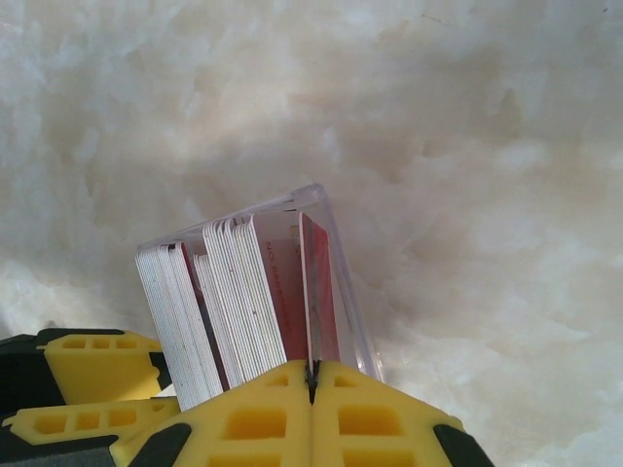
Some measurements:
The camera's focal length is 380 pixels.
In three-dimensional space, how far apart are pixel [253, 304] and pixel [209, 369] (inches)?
1.5 in.
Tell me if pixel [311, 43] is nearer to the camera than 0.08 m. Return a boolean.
False
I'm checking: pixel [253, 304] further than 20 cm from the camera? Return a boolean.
False
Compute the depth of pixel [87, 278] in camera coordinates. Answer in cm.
24.9 cm.
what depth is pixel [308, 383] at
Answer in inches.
3.1 in.
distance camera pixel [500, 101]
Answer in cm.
15.2 cm.
